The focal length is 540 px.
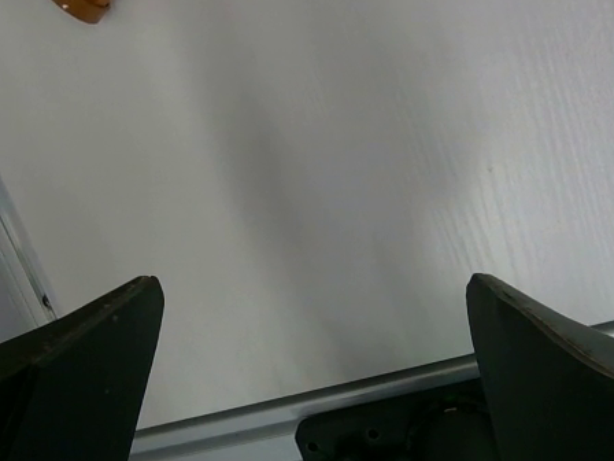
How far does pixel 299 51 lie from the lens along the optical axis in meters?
0.283

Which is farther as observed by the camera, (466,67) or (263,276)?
(263,276)

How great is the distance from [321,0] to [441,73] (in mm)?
73

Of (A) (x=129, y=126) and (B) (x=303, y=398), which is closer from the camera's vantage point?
(A) (x=129, y=126)

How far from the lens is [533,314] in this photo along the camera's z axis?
0.109 m

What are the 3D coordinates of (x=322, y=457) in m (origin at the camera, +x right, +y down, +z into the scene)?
(0.010, 0.145, 0.345)

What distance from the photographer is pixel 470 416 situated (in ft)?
0.981

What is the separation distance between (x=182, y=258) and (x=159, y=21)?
0.138m

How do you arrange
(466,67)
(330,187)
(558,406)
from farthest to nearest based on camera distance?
(330,187), (466,67), (558,406)

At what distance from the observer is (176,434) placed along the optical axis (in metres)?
0.368

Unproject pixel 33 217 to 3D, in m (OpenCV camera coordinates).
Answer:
(-0.176, -0.008, 0.342)

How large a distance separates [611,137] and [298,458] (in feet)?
0.882

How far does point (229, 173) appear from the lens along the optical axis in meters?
0.309

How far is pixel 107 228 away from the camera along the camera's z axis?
33.4 cm

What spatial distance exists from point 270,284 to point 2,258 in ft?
0.676

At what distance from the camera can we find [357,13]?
10.73 inches

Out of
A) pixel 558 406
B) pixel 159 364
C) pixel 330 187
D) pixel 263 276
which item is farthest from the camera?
pixel 159 364

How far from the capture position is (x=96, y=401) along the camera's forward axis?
0.107m

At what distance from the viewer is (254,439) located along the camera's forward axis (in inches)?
14.06

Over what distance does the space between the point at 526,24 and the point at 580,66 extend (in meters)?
0.034

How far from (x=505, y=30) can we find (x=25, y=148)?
0.286 m

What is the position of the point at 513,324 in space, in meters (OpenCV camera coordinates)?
(0.044, 0.020, 0.114)

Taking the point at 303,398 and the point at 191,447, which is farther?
the point at 191,447
